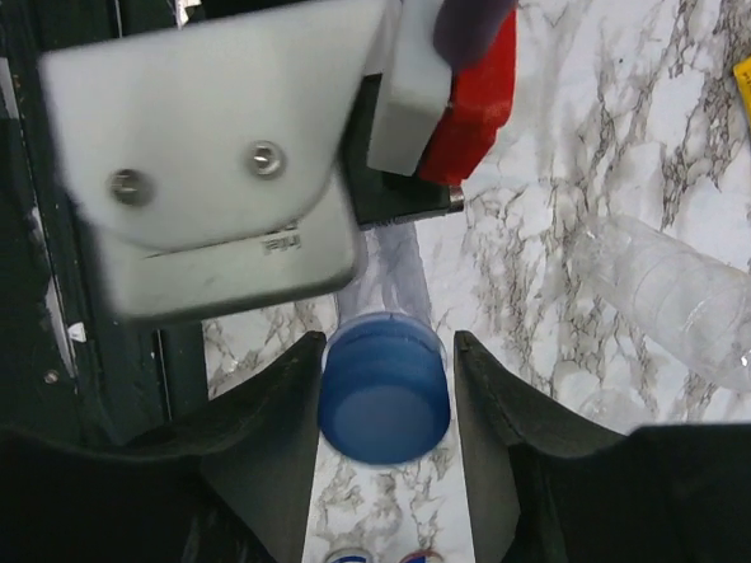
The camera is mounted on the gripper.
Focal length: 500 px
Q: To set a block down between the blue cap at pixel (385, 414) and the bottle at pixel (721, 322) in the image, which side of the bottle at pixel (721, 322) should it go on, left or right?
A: left
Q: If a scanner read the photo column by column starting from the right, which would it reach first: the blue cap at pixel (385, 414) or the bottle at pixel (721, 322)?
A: the bottle
